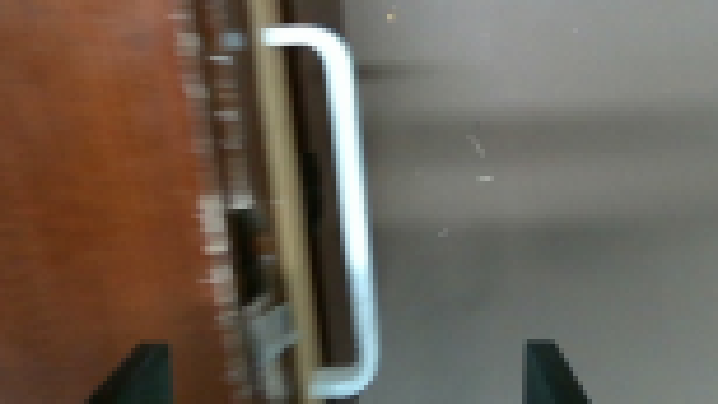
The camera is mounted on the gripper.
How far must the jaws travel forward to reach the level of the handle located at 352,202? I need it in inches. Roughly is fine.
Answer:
3
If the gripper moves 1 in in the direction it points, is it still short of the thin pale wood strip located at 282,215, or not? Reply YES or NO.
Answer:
YES
